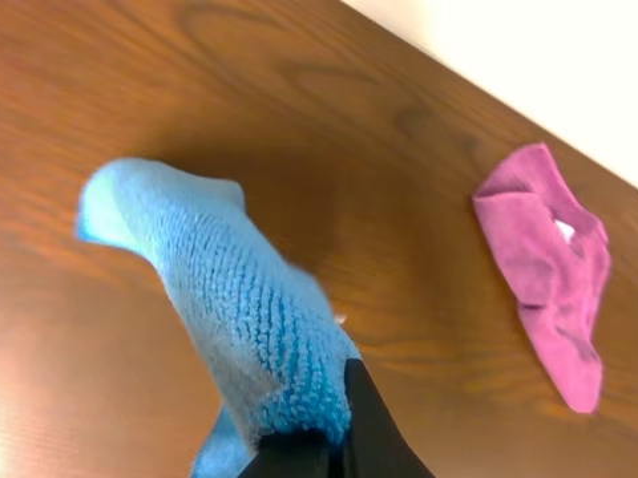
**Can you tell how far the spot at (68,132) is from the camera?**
354 mm

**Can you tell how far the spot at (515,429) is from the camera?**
495 mm

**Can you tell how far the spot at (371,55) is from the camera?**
470 mm

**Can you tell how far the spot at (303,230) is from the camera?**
422 mm

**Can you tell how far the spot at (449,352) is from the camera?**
472 mm

